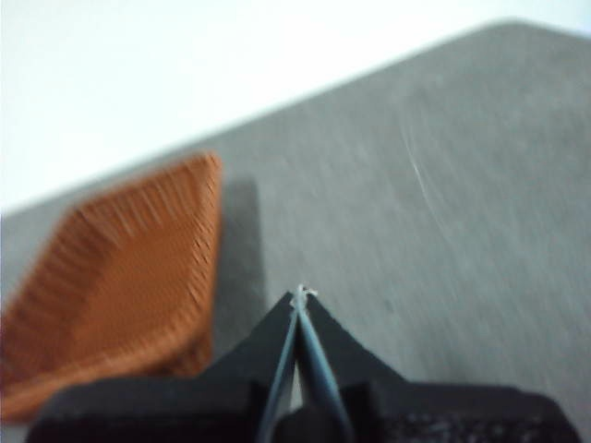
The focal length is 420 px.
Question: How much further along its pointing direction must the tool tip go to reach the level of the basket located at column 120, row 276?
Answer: About 28.6 centimetres.

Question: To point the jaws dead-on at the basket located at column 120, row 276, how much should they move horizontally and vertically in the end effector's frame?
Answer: Left: 19.3 centimetres and down: 14.3 centimetres.

